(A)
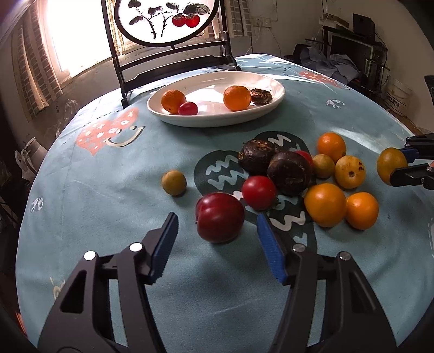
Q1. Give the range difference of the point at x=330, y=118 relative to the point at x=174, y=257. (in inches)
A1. about 4.4 in

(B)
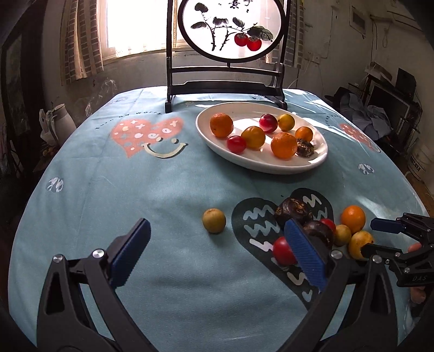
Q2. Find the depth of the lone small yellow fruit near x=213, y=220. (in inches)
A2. about 6.5 in

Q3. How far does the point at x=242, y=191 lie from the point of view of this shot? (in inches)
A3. about 8.5 in

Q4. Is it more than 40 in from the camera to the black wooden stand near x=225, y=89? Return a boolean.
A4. false

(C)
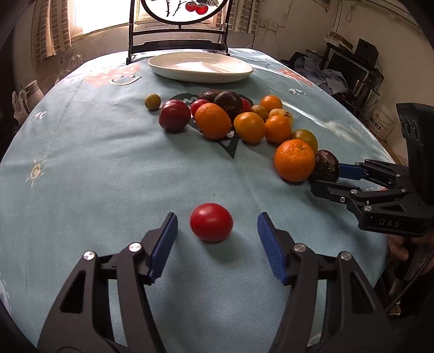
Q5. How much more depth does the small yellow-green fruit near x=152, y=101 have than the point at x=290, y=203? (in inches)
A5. about 2.4 in

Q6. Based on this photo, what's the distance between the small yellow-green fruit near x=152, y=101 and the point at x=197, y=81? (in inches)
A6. about 4.3 in

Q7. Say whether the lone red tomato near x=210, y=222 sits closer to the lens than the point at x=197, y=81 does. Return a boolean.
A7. true

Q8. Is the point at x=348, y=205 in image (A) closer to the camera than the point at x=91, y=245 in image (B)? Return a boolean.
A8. true

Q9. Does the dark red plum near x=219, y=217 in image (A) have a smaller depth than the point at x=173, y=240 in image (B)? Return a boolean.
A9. true

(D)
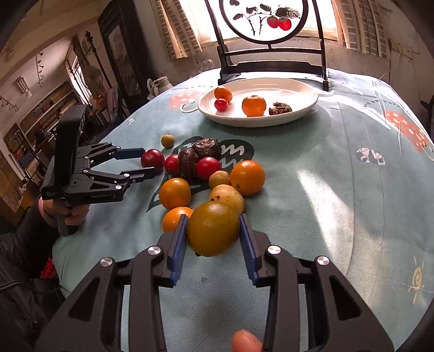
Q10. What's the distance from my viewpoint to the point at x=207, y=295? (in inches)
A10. about 4.7 in

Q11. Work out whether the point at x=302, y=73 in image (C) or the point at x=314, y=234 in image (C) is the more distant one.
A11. the point at x=302, y=73 in image (C)

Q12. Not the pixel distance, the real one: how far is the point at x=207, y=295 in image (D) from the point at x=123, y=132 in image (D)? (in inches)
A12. about 18.8 in

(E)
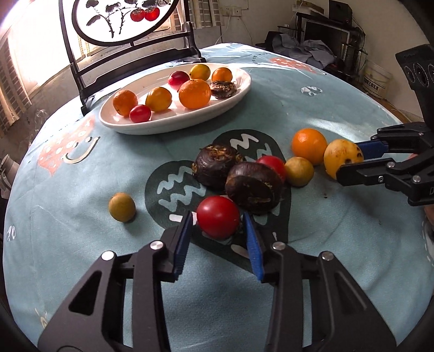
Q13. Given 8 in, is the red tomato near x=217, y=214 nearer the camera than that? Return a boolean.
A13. true

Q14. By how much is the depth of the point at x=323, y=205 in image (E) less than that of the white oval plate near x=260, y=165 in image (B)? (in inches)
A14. 3.2 in

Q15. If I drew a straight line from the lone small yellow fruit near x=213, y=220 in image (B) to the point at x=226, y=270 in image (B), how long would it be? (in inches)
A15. about 2.1 in

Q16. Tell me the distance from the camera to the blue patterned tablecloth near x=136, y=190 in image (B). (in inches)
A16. about 8.0 in

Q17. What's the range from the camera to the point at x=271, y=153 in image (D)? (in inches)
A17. about 8.7 in

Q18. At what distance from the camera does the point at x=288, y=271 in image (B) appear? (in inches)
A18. about 5.5 in

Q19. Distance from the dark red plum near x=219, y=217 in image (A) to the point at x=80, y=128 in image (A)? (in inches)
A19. about 16.6 in

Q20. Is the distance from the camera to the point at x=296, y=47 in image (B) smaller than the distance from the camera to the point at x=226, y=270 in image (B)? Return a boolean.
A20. false

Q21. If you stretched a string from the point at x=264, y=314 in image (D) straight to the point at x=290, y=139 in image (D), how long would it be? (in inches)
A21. about 9.0 in

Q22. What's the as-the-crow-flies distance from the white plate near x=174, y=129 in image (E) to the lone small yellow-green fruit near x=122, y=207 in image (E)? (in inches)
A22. about 3.9 in

